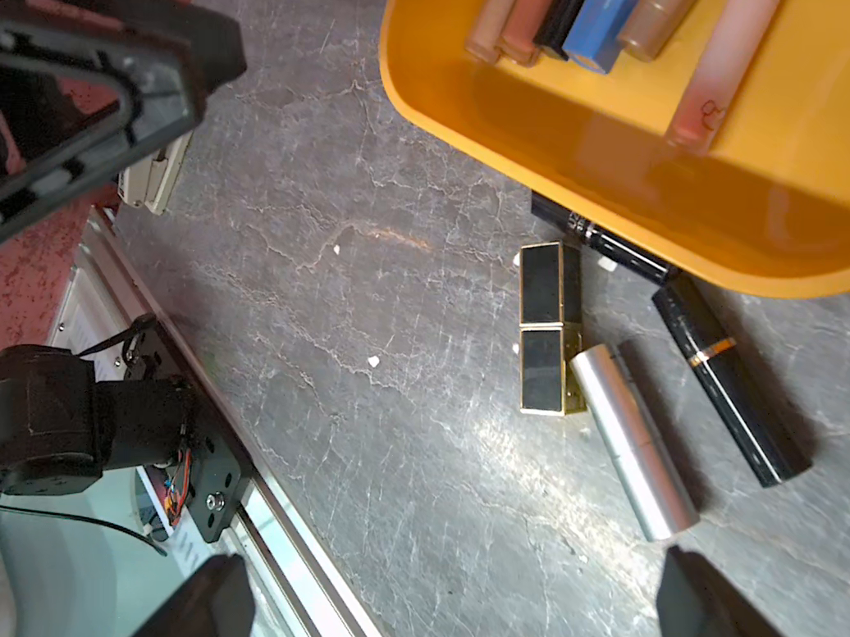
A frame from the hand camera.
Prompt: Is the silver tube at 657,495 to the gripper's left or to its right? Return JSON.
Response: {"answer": "right"}

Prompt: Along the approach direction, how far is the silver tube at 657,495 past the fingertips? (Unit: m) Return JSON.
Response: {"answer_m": 0.098}

